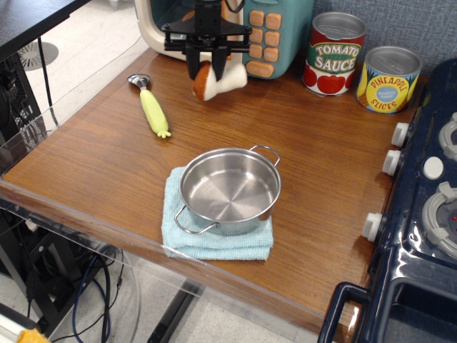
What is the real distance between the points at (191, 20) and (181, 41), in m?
0.027
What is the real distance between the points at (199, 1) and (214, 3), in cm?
1.6
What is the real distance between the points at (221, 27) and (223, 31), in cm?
0.9
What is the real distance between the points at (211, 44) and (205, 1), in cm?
6.4
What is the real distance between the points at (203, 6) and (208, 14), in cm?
1.0
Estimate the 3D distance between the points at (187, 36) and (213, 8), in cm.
5.2
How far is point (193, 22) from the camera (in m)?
0.504
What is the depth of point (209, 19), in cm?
47.6
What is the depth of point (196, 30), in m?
0.486
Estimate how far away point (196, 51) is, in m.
0.502
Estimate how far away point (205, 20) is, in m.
0.476
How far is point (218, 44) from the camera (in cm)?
50.9
